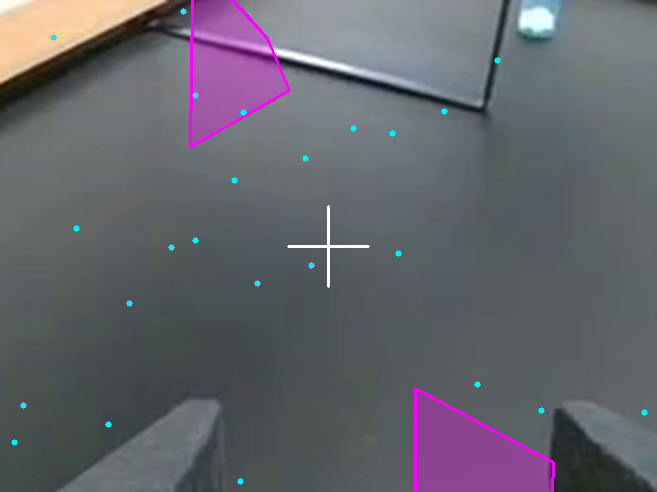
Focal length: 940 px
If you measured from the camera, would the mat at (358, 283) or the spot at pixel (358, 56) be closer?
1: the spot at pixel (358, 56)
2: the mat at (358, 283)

2: the mat at (358, 283)

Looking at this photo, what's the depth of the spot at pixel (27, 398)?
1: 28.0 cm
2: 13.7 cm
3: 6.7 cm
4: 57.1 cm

1: 28.0 cm

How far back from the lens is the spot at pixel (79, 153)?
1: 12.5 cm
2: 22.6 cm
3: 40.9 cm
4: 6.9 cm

3: 40.9 cm

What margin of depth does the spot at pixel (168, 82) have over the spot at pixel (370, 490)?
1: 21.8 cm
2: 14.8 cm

1: 21.8 cm

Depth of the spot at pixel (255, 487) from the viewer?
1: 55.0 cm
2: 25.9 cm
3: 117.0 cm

2: 25.9 cm

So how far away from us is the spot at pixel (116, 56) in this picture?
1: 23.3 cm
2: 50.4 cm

2: 50.4 cm

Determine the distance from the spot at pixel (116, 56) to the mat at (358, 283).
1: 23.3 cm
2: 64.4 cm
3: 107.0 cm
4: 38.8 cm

1: 23.3 cm

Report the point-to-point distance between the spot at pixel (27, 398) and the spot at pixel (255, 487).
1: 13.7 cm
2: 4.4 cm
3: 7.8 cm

3: 7.8 cm

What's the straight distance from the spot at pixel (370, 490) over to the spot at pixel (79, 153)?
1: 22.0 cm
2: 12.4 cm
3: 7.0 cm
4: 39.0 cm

1: 22.0 cm

